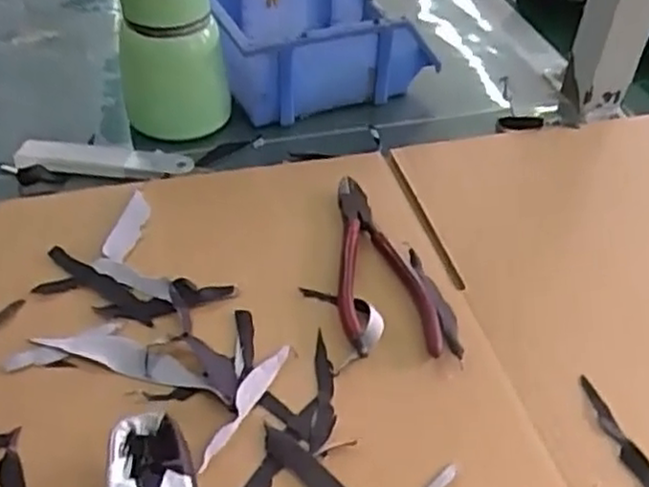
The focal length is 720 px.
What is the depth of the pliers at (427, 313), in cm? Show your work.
Opposite edges: (343, 177), (434, 358)
Real span across the line of sight ~ 12.9 cm
Apparent span = sqrt((434 - 343)**2 + (358 - 177)**2) = 203 px
Depth = focal length * real span / apparent span = 720 * 12.9 / 203 = 45.8 cm
